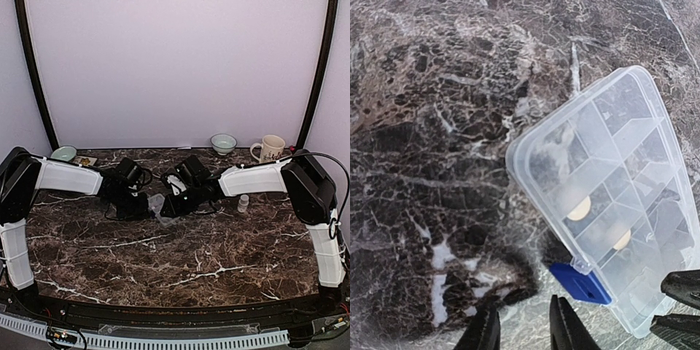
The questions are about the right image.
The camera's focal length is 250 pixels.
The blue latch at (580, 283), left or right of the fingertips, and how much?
Around 2.2cm to the right.
